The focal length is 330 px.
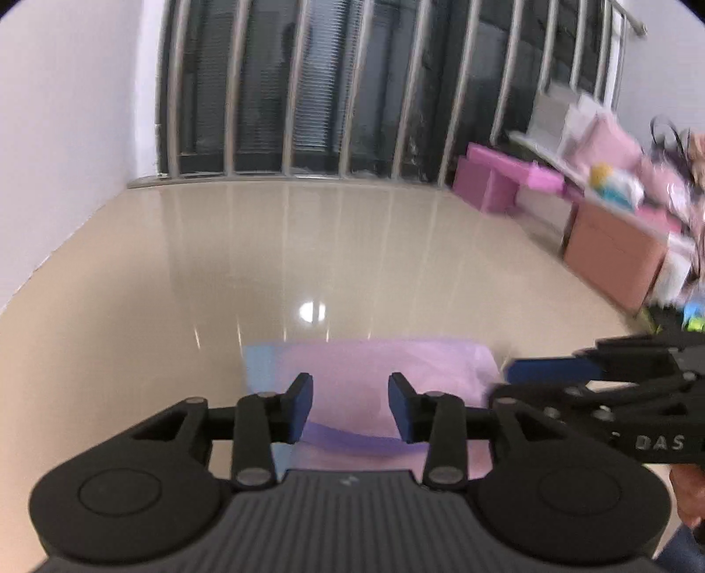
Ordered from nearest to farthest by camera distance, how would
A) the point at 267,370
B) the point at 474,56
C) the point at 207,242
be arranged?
the point at 267,370 < the point at 207,242 < the point at 474,56

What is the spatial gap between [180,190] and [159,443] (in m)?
0.68

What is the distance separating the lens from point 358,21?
22.20 inches

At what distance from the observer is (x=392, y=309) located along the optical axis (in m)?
0.34

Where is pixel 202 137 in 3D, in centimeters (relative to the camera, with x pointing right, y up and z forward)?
(-35.5, 38.8, 65.3)

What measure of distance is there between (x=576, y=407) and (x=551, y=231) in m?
0.63

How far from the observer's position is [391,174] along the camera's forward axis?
0.79 meters

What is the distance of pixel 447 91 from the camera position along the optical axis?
0.70 meters

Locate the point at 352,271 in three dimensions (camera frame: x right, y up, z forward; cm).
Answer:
(0.1, 3.6, 39.5)

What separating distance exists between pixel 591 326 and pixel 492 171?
45.4 cm

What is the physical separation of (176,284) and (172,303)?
0.04m

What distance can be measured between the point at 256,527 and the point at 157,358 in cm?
24.4

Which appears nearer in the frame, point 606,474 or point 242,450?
point 606,474

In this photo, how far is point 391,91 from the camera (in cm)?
68.9

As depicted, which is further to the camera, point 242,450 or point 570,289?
point 570,289

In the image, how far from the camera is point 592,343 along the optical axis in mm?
329

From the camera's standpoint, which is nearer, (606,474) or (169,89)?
(606,474)

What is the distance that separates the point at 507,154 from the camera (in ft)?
2.21

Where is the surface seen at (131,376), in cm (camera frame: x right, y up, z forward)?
(-17.7, -6.0, 21.8)

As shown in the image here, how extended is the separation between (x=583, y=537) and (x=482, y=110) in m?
0.94

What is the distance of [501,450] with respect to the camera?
0.243 feet

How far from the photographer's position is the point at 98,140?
0.44 metres

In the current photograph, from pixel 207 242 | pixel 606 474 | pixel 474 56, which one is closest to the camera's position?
pixel 606 474
